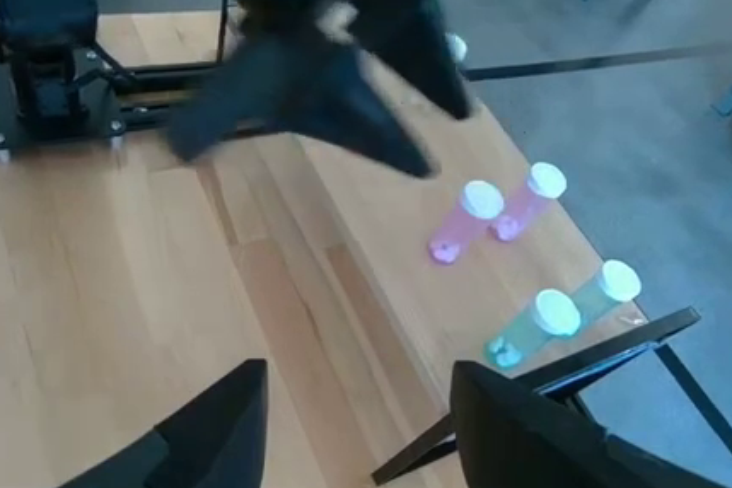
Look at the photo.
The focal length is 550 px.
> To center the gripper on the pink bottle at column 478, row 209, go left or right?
right
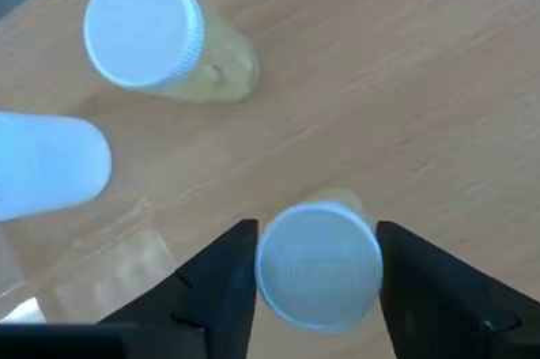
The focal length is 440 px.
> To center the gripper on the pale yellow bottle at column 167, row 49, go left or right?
left
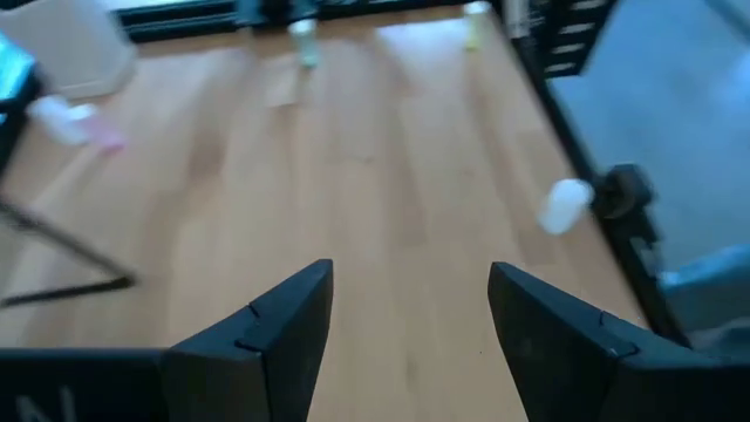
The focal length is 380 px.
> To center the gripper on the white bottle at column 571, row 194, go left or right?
right
